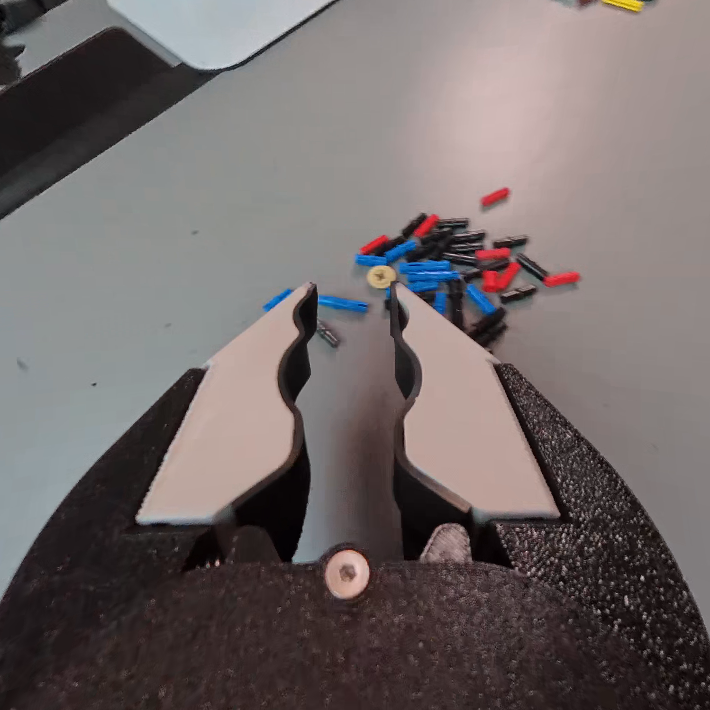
**How far away does the spot at pixel (124, 504) sit from the point where this was shot, in centimetres? Number only.**
6.7

**How far away does the spot at pixel (100, 480) sit from the point where this was shot, in centimetres? Number only.**
7.0

**How far away does the spot at pixel (637, 383) sit from the point where this was shot, in centimetres? Number only.**
15.7

**How far away does the spot at pixel (573, 450) sit from the point where this was shot, in centimetres? Number only.**
7.5

